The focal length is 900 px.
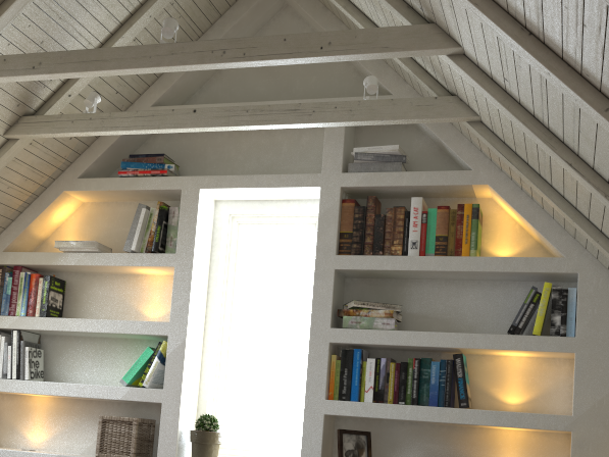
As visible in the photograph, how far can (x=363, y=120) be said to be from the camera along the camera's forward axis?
11.9 feet

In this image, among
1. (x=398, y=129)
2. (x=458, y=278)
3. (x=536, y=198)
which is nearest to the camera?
(x=536, y=198)

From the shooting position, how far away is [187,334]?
13.7 feet

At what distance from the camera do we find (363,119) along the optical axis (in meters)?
3.62

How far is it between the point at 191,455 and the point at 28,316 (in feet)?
3.59

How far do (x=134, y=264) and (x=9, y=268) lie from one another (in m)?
0.75

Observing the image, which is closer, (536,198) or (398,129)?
(536,198)

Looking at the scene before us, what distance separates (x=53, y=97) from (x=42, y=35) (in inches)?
14.4

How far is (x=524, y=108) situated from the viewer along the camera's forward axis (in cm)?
288

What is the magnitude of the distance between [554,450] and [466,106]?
150cm

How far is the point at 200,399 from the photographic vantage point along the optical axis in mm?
4297

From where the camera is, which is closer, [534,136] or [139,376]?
[534,136]

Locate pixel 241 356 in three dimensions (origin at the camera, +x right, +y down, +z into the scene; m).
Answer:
(-0.32, 0.64, 4.46)

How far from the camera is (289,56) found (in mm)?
3093

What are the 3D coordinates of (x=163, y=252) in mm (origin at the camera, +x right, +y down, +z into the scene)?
(-689, 118, 4379)

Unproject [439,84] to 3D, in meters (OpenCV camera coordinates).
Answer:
(0.52, -0.55, 3.62)

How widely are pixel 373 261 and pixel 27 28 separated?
1.75 metres

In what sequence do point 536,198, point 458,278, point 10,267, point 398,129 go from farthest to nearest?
point 10,267, point 398,129, point 458,278, point 536,198

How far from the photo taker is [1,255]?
4575 mm

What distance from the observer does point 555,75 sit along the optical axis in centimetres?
225

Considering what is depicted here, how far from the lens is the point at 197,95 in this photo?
15.4 feet

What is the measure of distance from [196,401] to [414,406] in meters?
1.11

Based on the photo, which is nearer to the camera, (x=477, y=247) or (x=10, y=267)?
(x=477, y=247)
